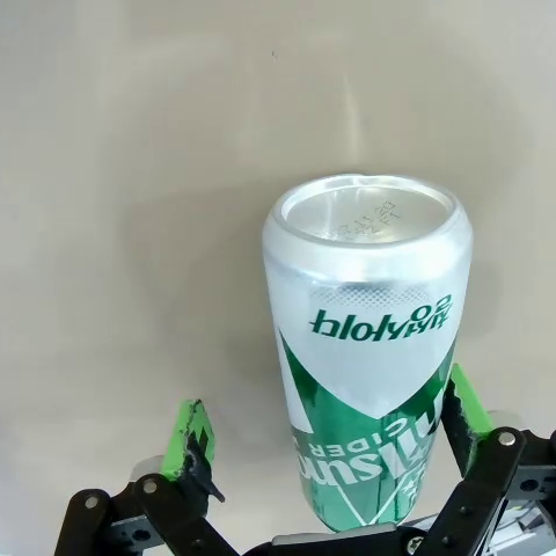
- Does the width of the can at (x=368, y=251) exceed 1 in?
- yes
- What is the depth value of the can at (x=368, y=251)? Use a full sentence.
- The camera sees the can at (x=368, y=251) at a depth of 0.093 m.
